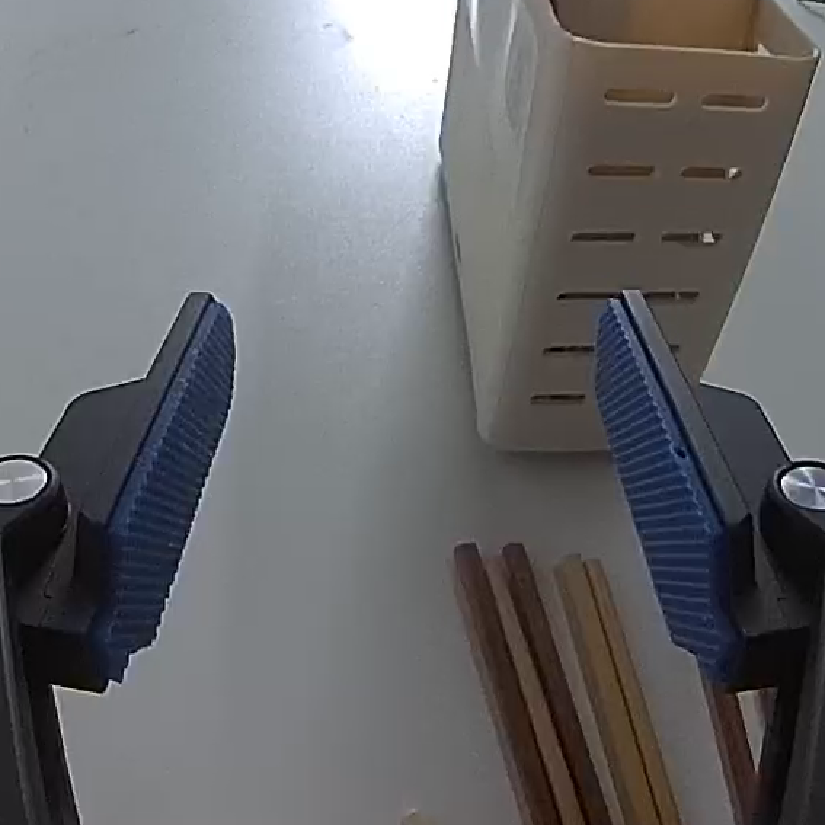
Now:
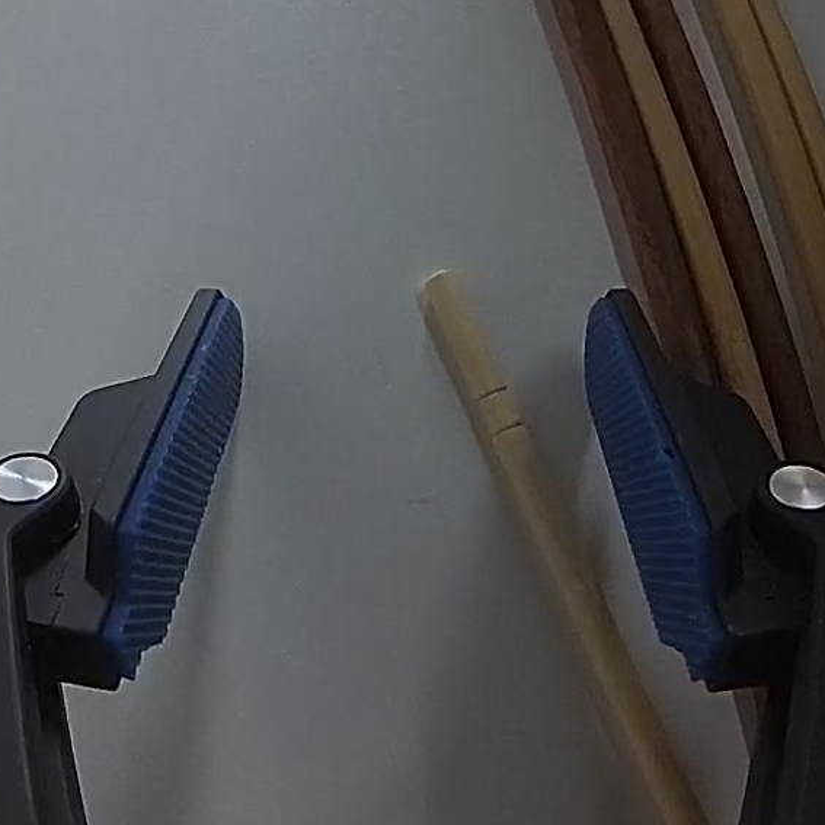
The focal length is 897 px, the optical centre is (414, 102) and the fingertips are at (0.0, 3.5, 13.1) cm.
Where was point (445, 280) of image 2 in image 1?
[418, 814]
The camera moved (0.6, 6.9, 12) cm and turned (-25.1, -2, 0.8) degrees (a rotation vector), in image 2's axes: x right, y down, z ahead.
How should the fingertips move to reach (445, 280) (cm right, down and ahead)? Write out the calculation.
Match in image 1: (418, 814)
Lens distortion: too large to triangulate
Depth by eye ≈ 12.9 cm
Right of the camera = (x - centre x) × depth / focal length = (445 - 414) × 12.9 / 897 = 0.4 cm
Down from the camera = (y - centre y) × depth / focal length = (280 - 102) × 12.9 / 897 = 2.6 cm
From the fingertips = (right, down, depth) - fingertips = (0.4, 2.6, 12.9) - (0.0, 3.5, 13.1) = (0.4, -0.9, -0.2) cm
Between the fingers? yes
